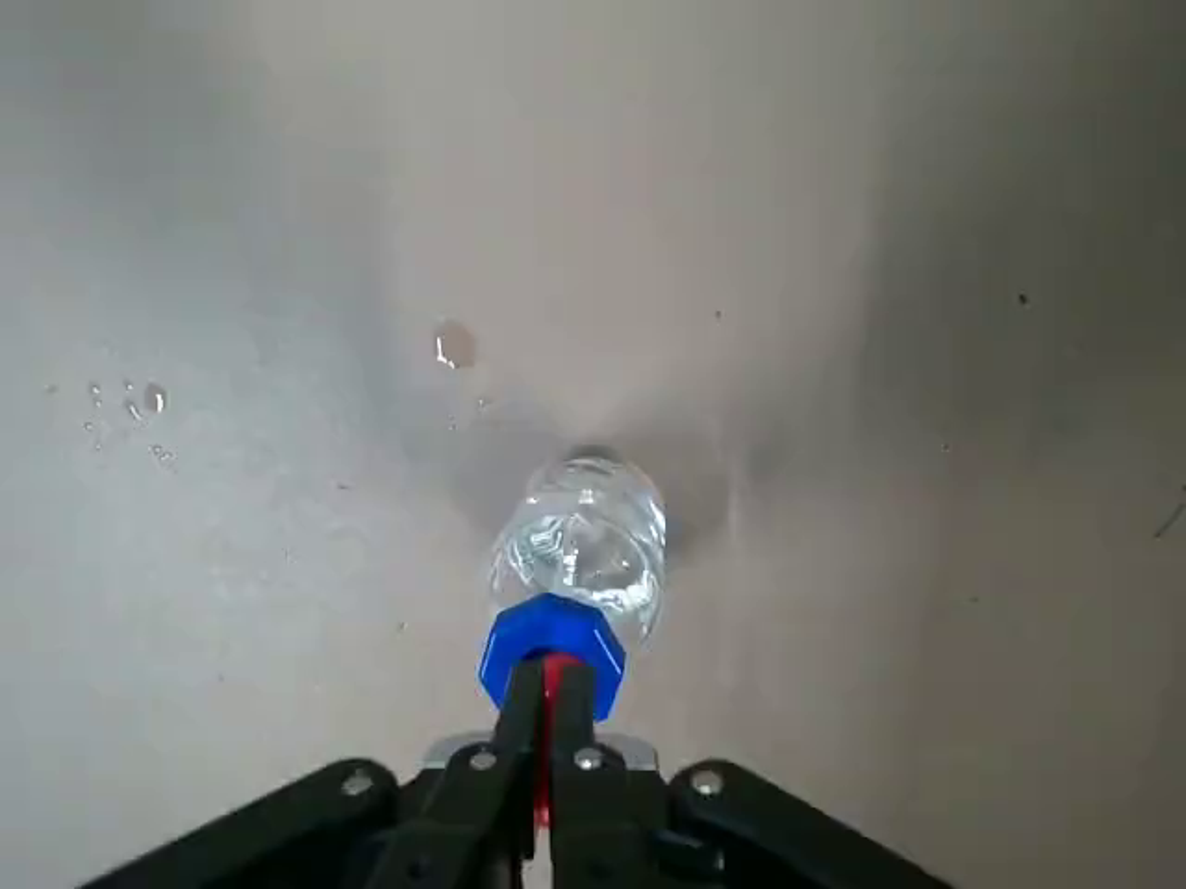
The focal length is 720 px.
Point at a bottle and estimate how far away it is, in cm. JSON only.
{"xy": [582, 538], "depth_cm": 20.9}
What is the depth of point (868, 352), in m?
0.252
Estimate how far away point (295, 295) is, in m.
0.269
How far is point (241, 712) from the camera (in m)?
0.318
